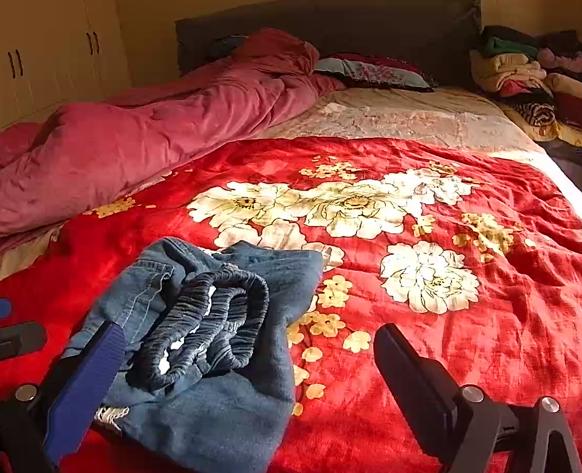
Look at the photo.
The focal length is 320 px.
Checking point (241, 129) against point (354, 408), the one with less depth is point (354, 408).
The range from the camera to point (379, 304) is 28.8 centimeters.
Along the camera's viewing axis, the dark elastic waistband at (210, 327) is 22.4 centimeters out.
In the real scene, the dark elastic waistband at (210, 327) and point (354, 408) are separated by 12.1 centimeters, point to point.
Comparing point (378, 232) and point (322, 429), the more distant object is point (378, 232).
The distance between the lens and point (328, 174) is 52.5 centimeters.
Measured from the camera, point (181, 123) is 66.0 centimeters away.
